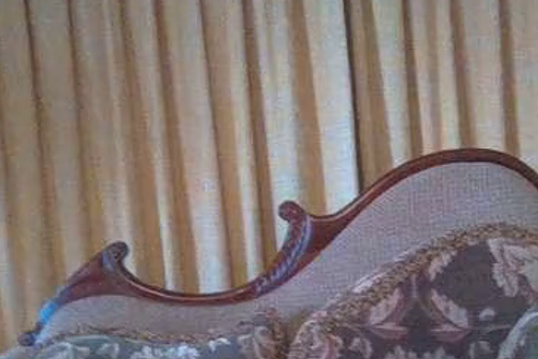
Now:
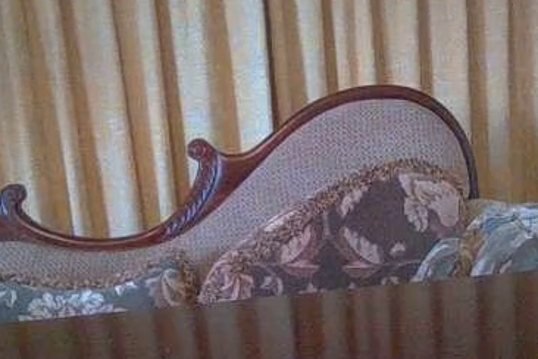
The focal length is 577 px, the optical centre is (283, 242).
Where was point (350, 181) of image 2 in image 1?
[438, 245]
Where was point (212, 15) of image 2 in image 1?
[301, 81]
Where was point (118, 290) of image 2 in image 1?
[211, 346]
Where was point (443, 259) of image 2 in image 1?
[535, 328]
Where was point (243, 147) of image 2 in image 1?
[331, 209]
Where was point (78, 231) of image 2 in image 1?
[173, 287]
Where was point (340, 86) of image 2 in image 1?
[426, 149]
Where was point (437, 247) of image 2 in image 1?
[528, 315]
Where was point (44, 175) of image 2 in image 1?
[144, 233]
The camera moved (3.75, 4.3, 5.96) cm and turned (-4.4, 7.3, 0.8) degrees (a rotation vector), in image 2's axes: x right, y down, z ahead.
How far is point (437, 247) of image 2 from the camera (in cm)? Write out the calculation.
Same point in image 1: (528, 315)
Lens distortion: small
Without the rotation = (528, 315) rotated by (4.4, -7.3, -0.8) degrees = (445, 265)
Disparity in y = 265 - 247 = 18 px
Pixels from centre = 265 - 242 = 23 px
Depth = (focal length × move down - pixels from centre × move ahead) / disparity = (577 × 4.3 - 23 × 5.96) / 18 = (2481.1 - 137.08) / 18 = 2344.02 / 18 = 130.2 cm
